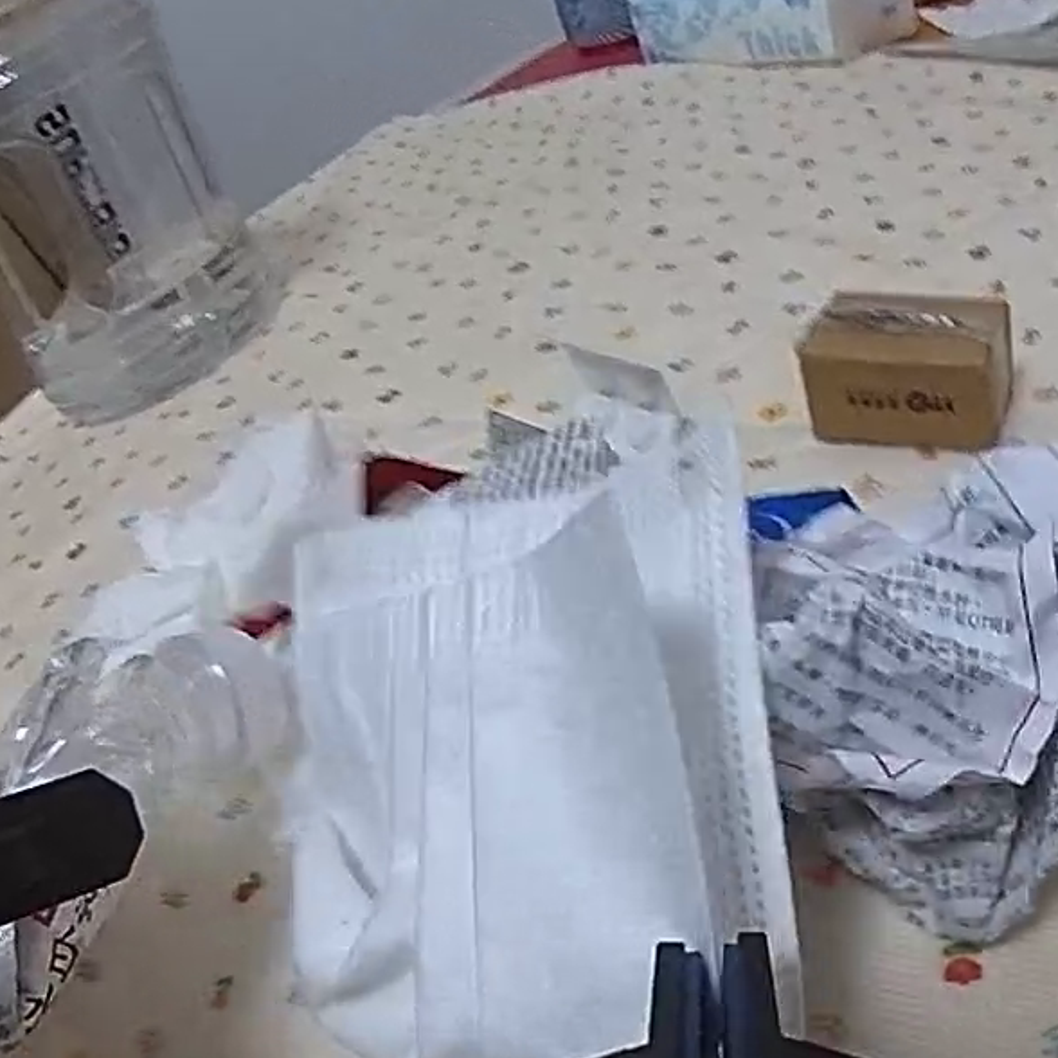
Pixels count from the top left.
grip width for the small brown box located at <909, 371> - 4.9 centimeters
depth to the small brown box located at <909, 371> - 24.4 centimeters
